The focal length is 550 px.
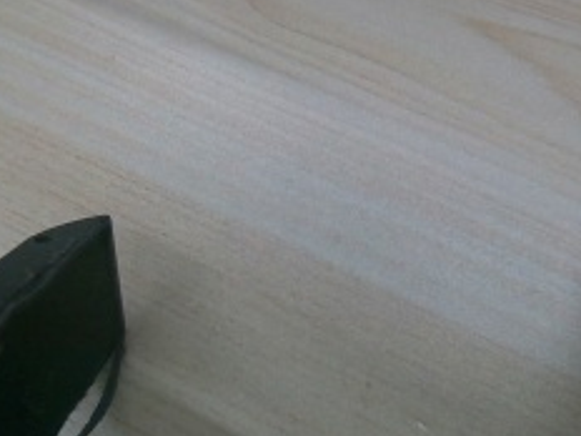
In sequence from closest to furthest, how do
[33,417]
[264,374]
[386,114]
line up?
1. [33,417]
2. [264,374]
3. [386,114]

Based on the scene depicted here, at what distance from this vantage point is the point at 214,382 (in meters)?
0.10

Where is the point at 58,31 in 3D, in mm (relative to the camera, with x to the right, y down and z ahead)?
(-55, -45, 133)

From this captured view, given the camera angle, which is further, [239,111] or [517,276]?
[239,111]

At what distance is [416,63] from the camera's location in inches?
4.77

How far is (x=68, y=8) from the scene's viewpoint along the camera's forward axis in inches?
5.34

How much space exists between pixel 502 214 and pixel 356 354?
0.04 m

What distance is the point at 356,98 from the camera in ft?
0.39

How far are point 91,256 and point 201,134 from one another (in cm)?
4.8

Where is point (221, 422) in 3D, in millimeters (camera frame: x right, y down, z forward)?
(-11, 34, 93)

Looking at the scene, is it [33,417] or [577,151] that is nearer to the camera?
[33,417]

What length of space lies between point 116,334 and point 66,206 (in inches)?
1.23

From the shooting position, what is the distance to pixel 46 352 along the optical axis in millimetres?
69

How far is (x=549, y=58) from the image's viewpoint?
0.12m

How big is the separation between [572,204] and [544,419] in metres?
0.04

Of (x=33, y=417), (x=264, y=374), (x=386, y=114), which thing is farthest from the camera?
(x=386, y=114)

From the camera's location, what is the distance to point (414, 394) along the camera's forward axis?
0.301 ft

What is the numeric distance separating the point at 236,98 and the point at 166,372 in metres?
0.06

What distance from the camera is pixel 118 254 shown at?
106 mm

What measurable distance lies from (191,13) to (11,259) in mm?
82

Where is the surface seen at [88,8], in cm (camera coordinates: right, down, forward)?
(-4.9, -5.1, 13.5)

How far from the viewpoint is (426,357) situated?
3.70 inches
